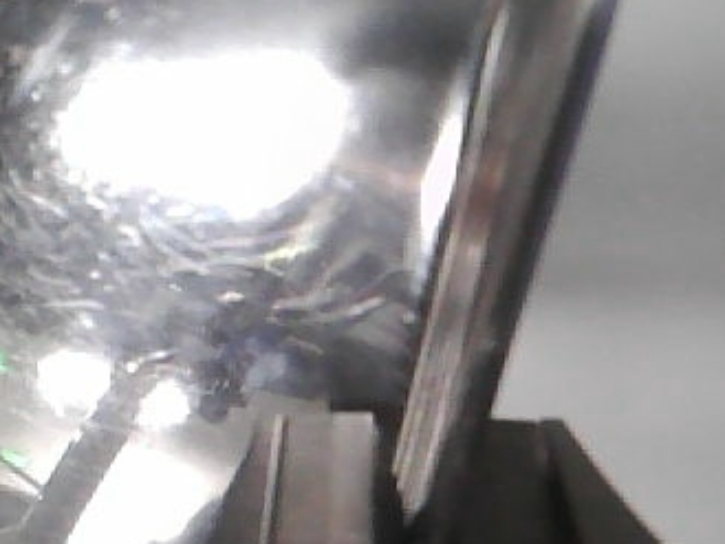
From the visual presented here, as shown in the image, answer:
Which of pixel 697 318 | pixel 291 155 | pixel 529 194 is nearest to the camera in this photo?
pixel 529 194

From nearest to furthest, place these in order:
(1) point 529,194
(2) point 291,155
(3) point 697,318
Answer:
1. (1) point 529,194
2. (2) point 291,155
3. (3) point 697,318

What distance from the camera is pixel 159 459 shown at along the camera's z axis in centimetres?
17.1

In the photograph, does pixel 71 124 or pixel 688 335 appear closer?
pixel 71 124

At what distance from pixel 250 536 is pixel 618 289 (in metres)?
0.93

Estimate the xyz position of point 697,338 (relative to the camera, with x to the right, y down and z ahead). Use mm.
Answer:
(302, 59, 981)

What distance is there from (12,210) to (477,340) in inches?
3.53

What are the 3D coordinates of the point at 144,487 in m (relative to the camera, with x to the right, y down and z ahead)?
(-0.034, 0.033, 0.174)

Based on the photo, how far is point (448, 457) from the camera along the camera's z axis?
104 mm

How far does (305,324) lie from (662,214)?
89.1 centimetres

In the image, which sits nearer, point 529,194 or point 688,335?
point 529,194

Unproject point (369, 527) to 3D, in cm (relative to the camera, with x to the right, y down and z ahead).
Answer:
(0.1, 2.2, 9.4)

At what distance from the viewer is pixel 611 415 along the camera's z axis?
39.38 inches

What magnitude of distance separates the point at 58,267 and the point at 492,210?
3.13 inches

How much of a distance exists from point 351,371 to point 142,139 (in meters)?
0.04

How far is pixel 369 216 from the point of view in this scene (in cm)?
14.5

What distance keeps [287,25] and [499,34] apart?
3.4 centimetres

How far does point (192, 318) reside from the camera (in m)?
0.16

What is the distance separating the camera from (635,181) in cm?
98.9

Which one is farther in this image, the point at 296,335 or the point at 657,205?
the point at 657,205

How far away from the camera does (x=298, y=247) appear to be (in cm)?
14.8

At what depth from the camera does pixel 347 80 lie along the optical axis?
0.469ft

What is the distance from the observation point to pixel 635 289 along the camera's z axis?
3.263ft
